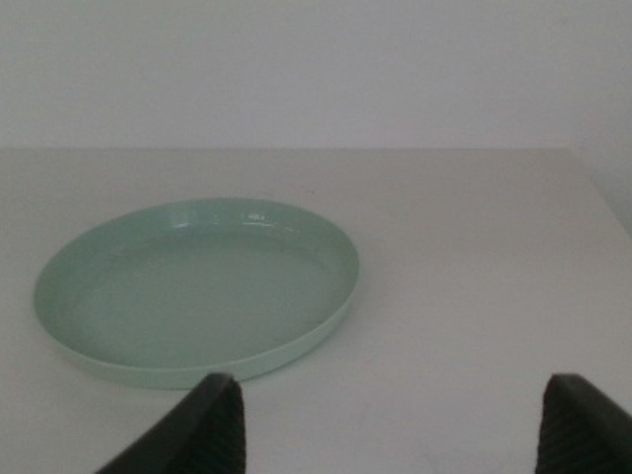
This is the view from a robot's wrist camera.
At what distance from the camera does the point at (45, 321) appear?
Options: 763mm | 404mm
404mm
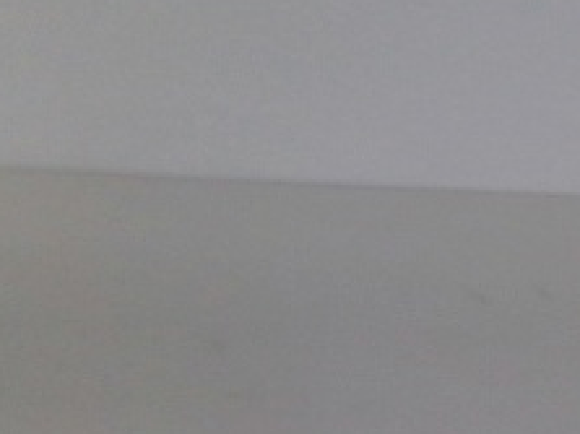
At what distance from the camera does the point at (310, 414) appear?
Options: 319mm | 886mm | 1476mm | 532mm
532mm
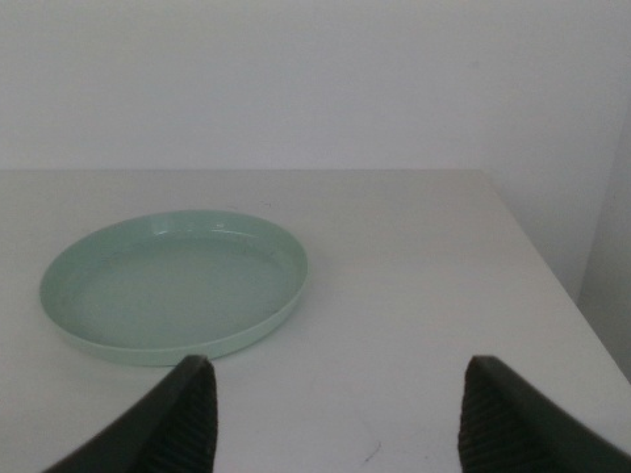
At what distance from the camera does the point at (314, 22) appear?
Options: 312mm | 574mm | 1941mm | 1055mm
574mm
